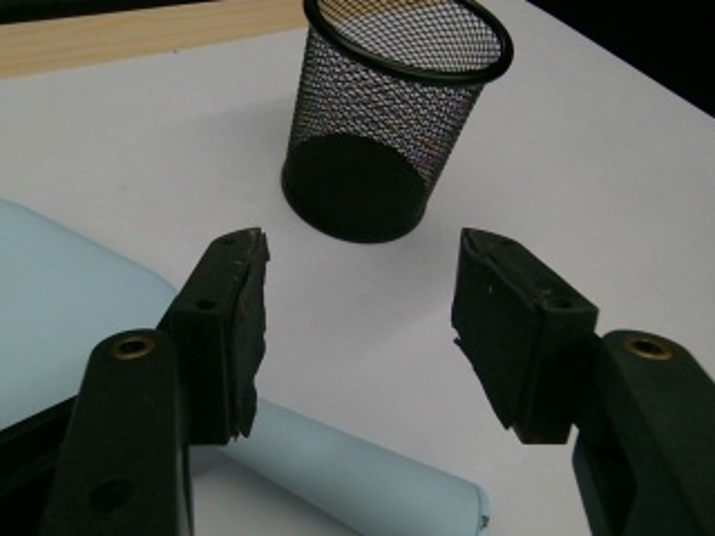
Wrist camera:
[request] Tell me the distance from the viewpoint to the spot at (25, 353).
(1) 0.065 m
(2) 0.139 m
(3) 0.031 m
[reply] (2)
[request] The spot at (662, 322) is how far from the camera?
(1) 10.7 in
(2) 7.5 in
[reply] (1)
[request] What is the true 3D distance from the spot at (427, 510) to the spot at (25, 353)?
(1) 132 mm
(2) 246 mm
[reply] (1)
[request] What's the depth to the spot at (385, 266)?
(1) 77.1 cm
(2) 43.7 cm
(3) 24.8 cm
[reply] (3)
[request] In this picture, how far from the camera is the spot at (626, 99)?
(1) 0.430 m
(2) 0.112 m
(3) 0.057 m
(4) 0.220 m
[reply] (1)
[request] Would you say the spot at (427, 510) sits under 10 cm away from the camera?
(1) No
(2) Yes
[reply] (1)
